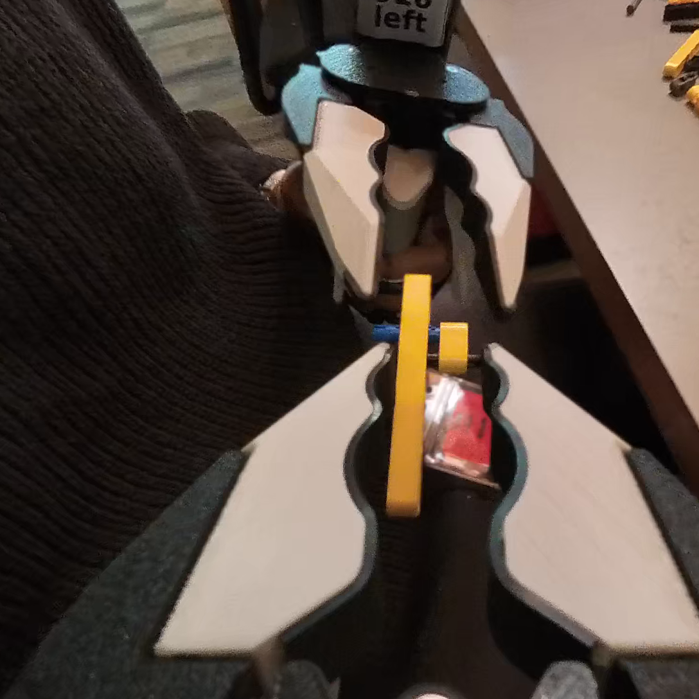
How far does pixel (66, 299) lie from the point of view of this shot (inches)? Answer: 7.1 in
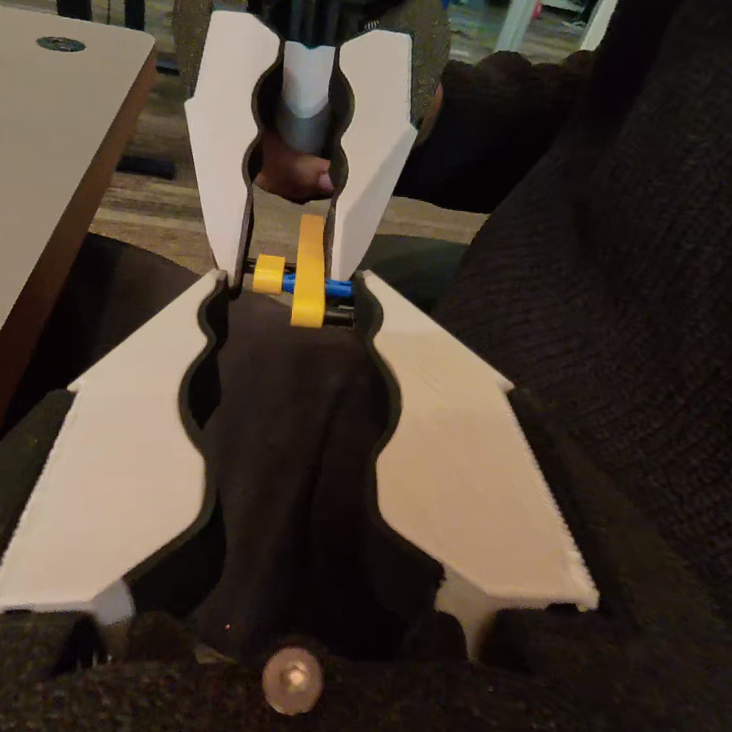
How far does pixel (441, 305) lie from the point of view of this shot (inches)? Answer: 10.6 in
